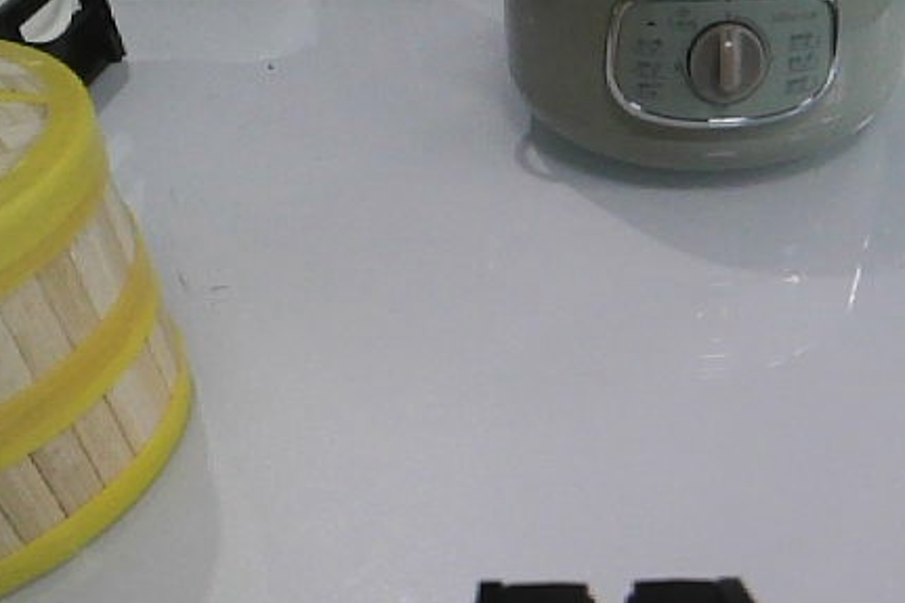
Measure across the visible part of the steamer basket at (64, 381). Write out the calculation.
Actual size ≈ 19.5 cm
Opposite edges: (62, 68), (62, 559)
Apparent size = 559 - 68 = 491 px
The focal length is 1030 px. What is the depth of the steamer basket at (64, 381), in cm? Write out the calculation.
Distance from the camera = focal length · actual size / apparent size = 1030 · 19.5 / 491 = 40.9 cm
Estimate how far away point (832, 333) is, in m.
0.50
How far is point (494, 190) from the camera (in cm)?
61.0
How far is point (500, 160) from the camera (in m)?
0.64
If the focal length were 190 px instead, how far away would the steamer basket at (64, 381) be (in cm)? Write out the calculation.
Distance from the camera = focal length · actual size / apparent size = 190 · 19.5 / 491 = 7.5 cm
